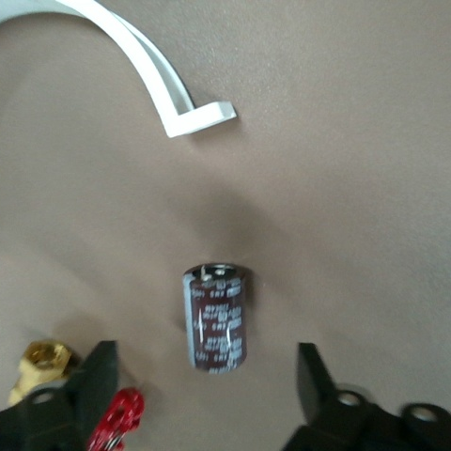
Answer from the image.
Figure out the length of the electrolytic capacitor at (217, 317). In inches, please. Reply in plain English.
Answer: The object referred to as the electrolytic capacitor at (217, 317) is roughly 2.1in long.
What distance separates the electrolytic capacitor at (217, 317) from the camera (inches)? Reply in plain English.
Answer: From the viewpoint of this photo, the electrolytic capacitor at (217, 317) is 6.6in away.
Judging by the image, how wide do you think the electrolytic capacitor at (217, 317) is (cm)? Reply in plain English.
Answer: Side to side, the width of the electrolytic capacitor at (217, 317) is about 2.8cm.
